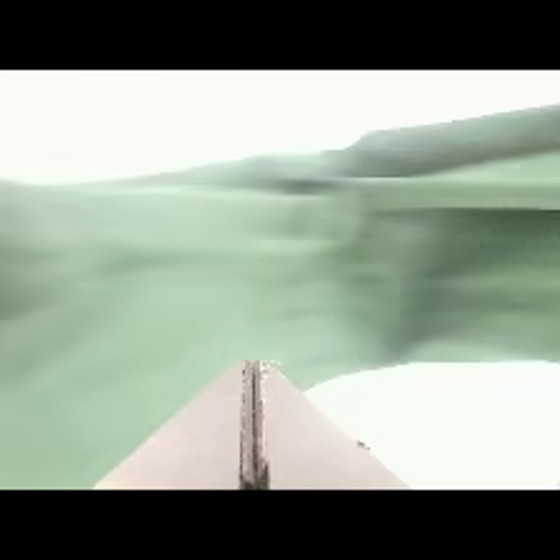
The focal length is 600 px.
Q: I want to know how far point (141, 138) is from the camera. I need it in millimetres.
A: Its depth is about 312 millimetres.
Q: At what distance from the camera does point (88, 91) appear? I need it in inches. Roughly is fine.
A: Approximately 11 inches.
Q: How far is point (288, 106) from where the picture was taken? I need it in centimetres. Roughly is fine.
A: 38 centimetres, roughly.
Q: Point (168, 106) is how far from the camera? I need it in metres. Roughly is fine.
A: It's 0.32 metres away.
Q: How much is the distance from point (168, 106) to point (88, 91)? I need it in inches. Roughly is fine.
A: They're about 2 inches apart.
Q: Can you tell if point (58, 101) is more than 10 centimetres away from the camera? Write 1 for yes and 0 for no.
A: 1
